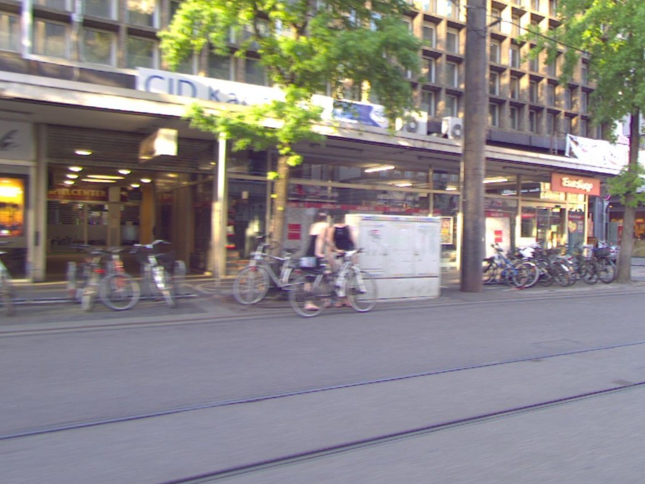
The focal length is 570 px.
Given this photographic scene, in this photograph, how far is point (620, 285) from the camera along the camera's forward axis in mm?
13907

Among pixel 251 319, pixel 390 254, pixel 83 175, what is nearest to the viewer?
pixel 251 319

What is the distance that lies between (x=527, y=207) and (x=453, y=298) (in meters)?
10.7

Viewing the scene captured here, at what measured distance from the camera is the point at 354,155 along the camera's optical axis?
16.9 m

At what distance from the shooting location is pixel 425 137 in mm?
14779

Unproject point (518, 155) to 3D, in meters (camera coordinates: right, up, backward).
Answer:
(6.03, 2.56, -16.85)

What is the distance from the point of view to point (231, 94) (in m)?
13.2

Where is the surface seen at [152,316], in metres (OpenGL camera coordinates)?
(-2.50, -1.07, -8.78)

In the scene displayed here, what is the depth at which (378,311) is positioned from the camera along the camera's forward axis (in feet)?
30.7

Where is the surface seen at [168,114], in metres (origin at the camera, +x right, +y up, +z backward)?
(-3.04, 2.47, -11.68)

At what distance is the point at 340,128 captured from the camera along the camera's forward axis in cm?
1332

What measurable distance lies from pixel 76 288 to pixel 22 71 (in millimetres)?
5315

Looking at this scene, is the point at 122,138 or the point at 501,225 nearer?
the point at 122,138

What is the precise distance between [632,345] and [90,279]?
8.19 m

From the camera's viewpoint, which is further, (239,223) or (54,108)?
(239,223)

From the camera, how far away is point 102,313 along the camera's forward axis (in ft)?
29.6

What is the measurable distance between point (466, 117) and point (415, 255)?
3.43 metres

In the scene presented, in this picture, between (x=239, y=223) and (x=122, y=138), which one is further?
(x=239, y=223)

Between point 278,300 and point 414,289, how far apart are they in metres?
2.98

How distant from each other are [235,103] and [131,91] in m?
2.03

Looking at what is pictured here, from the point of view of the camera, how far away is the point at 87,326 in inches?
317

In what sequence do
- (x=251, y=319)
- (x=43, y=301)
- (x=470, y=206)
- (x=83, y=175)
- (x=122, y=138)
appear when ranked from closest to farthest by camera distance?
1. (x=251, y=319)
2. (x=43, y=301)
3. (x=470, y=206)
4. (x=122, y=138)
5. (x=83, y=175)

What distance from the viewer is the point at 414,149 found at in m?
15.7
